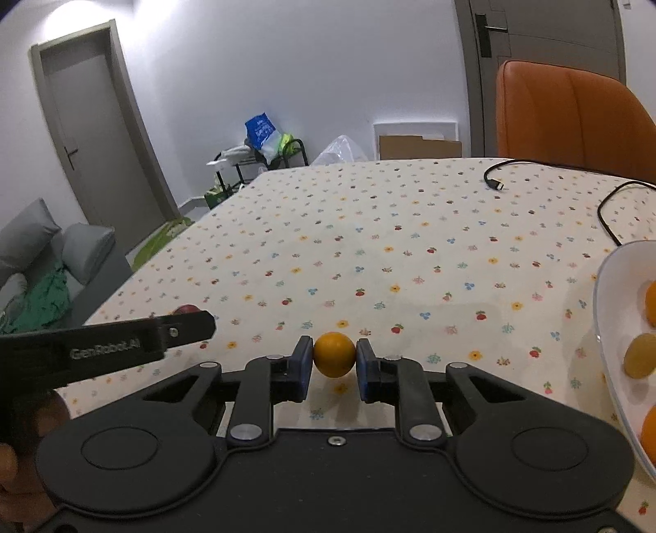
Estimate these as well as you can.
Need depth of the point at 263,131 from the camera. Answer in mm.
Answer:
1689 mm
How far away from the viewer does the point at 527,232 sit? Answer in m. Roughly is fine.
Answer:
0.24 m
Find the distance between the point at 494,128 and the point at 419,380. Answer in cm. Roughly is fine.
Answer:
162 cm
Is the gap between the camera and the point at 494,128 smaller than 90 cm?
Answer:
no
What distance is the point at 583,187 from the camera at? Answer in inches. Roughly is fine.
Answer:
11 in
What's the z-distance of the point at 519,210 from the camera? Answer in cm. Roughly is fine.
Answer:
27 cm
